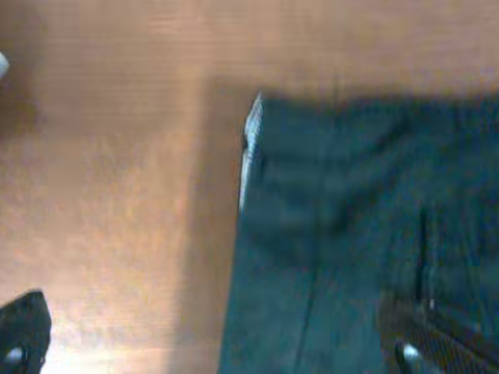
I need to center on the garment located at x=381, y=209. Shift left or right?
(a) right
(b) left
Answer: a
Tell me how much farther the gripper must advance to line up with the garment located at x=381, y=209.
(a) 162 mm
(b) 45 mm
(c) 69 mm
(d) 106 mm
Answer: d
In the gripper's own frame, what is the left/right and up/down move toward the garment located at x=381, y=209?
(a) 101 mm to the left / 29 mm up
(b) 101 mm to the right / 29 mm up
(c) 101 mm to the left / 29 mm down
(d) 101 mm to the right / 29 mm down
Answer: d
